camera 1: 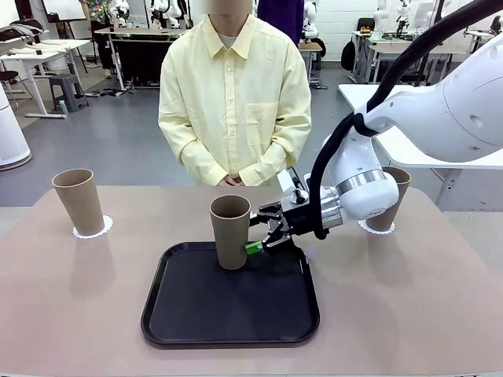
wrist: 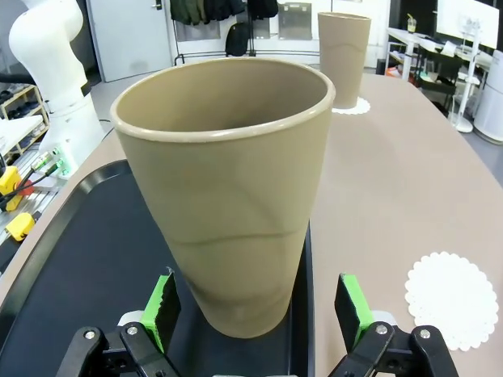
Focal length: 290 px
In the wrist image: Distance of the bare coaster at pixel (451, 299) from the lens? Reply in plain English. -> Somewhere near 18.8 cm.
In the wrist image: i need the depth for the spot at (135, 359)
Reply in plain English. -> About 7.4 cm.
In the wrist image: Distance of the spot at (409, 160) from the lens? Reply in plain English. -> Maybe 34.3 cm.
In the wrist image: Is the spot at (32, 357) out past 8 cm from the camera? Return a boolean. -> True
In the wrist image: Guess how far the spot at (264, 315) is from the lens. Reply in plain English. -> 16.0 cm or so.
